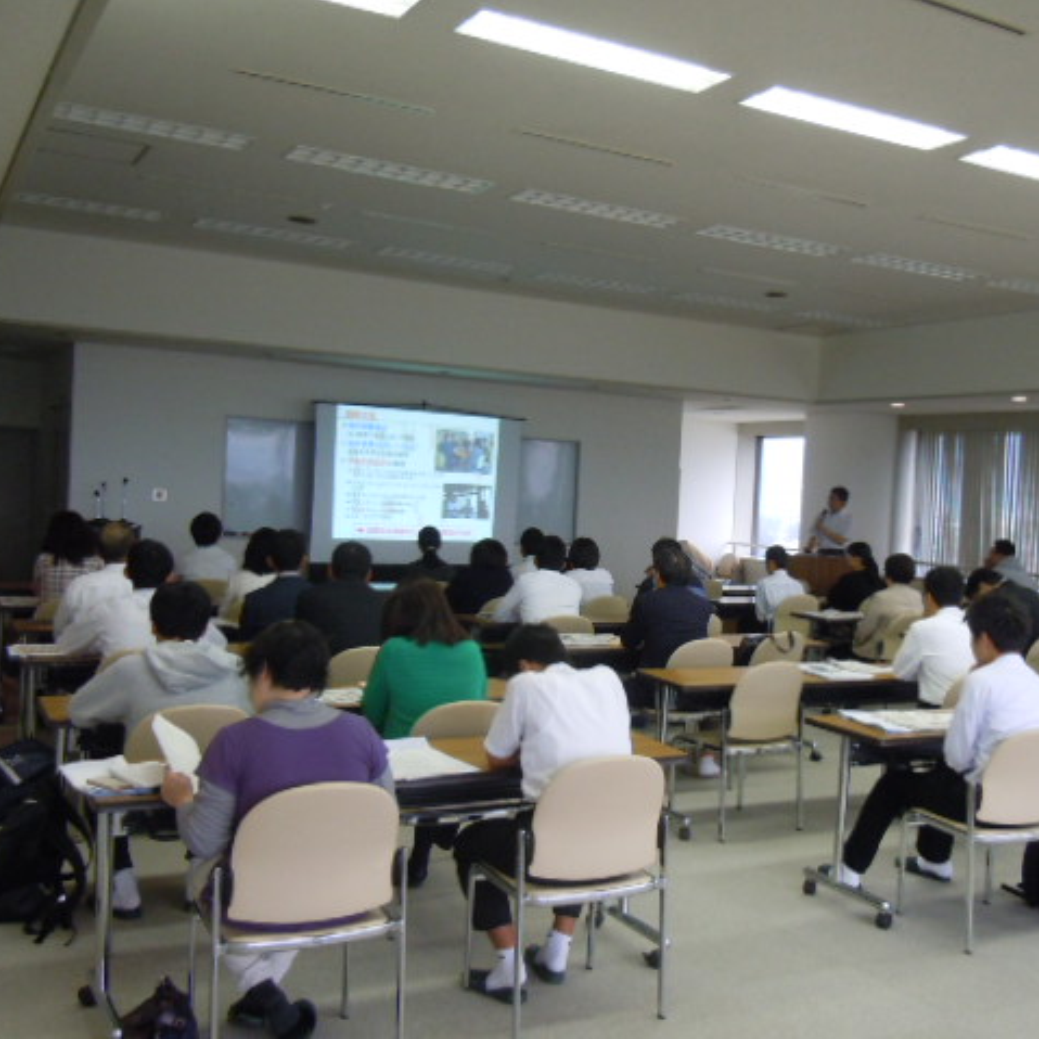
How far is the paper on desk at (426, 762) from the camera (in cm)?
365.7
